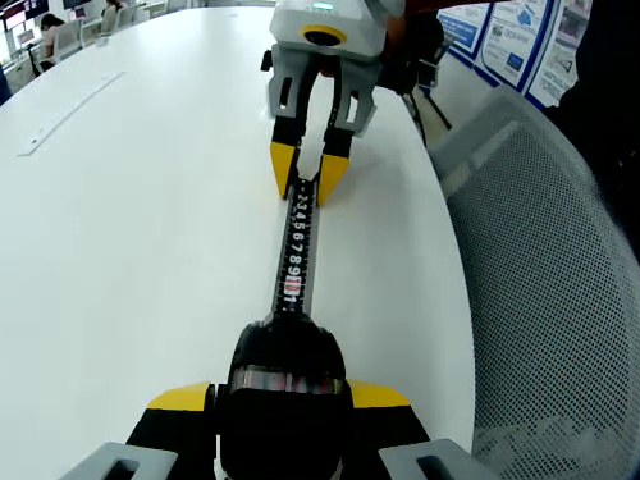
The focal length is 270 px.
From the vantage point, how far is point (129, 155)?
240mm

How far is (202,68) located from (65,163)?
315mm

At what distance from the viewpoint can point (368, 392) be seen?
9.2cm

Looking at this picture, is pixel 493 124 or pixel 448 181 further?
pixel 448 181

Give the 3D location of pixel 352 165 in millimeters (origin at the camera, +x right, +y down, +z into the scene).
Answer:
(36, -81, 288)

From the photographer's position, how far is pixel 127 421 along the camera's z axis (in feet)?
0.357

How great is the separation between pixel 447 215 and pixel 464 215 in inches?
1.45

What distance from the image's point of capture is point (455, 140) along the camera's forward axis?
0.323 meters

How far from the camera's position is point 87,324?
0.445ft

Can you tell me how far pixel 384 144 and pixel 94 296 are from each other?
35.4cm

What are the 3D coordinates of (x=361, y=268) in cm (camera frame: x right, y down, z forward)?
(3.3, 2.2, 21.3)

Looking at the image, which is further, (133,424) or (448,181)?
(448,181)

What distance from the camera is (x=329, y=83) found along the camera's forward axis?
0.427 m

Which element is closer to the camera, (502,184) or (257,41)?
(502,184)

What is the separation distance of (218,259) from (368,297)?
0.116 meters

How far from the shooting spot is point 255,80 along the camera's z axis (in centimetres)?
39.2

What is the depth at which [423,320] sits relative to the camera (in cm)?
19.7

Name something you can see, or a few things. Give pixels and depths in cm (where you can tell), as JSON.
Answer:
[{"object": "black tape measure case", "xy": [280, 421], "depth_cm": 7.1}, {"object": "mesh chair", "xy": [549, 287]}]
